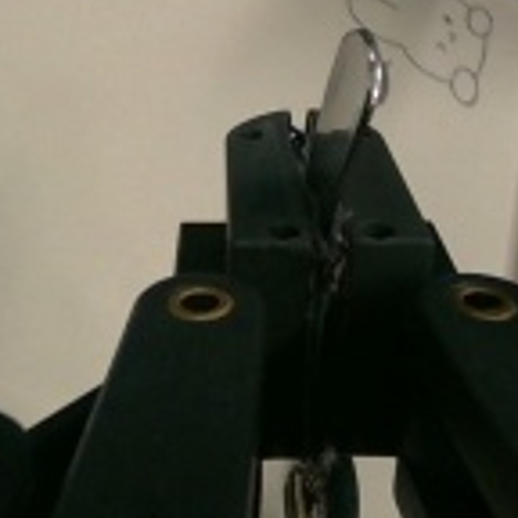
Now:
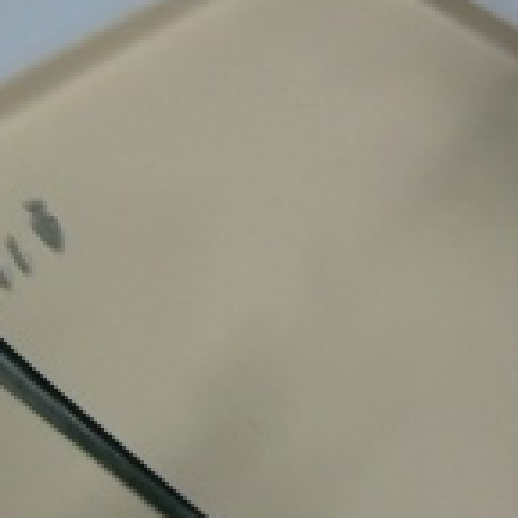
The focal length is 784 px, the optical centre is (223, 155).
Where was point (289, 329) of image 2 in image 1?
[145, 226]
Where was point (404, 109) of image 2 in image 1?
out of view
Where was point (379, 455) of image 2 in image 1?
hidden
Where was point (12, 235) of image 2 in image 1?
out of view
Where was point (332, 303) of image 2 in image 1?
[180, 191]
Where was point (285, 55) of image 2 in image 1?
out of view
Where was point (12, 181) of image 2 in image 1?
out of view
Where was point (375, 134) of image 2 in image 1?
[198, 0]
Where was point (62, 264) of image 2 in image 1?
out of view
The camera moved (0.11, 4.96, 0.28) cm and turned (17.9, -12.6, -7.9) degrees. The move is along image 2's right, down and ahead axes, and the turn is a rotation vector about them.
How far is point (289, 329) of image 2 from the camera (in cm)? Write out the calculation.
Same point in image 1: (145, 226)
Lens distortion: small
With the camera's turn undone = (145, 226) rotated by (-17.9, 12.6, 7.9) degrees = (292, 489)
Shift in y = 489 − 329 = 160 px
Pixels from centre = 489 − 155 = 334 px
Depth = (focal length × move down − pixels from centre × move ahead) / shift = (784 × 4.96 − 334 × 0.28) / 160 = (3888.64 − 93.52) / 160 = 3795.12 / 160 = 23.7 cm
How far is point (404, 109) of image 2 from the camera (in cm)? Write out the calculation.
Same point in image 1: out of view, so can't triangulate
Depth ≈ 33.4 cm
